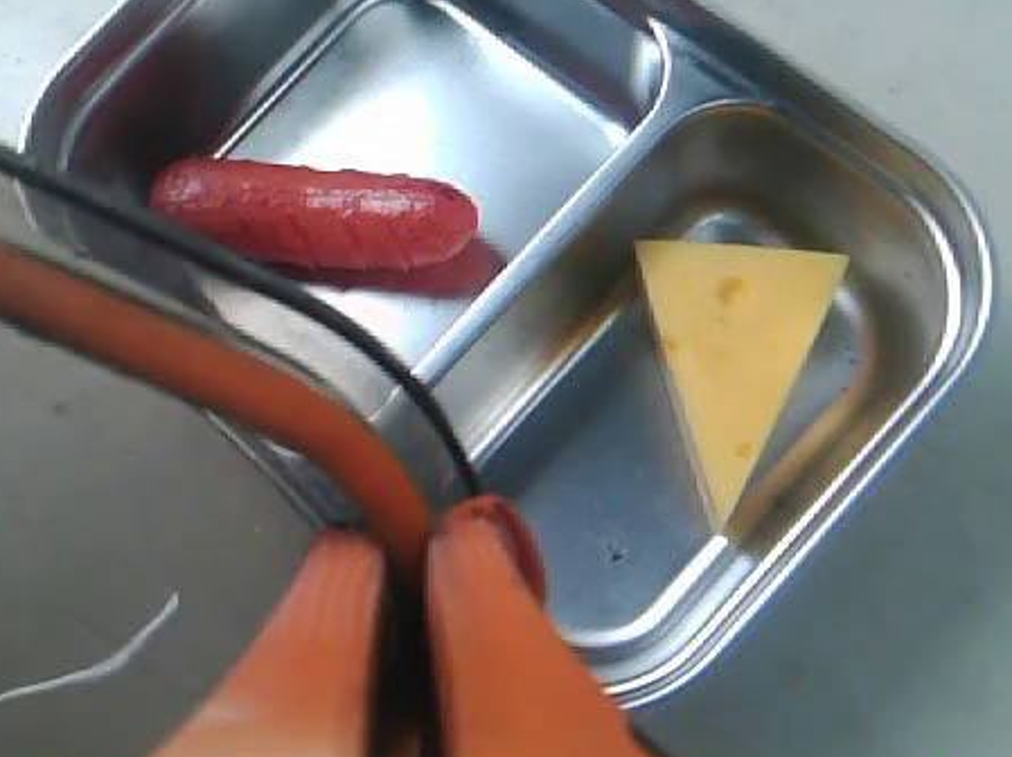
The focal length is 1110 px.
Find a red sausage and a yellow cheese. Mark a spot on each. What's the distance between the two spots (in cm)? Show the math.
Red sausage: pixel (314, 219), depth: about 31.1 cm
Yellow cheese: pixel (731, 341), depth: about 27.0 cm
Difference across the image: about 11.0 cm
Depth difference = 31.1 - 27.0 = 4.1 cm
Distance = sqrt(difference across the image^2 + depth difference^2) = sqrt(11.0^2 + 4.1^2) = 11.7 cm
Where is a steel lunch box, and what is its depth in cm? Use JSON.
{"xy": [916, 206], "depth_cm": 25.0}
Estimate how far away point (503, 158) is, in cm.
33.5
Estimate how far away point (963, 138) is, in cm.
30.9
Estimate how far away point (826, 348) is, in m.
0.295
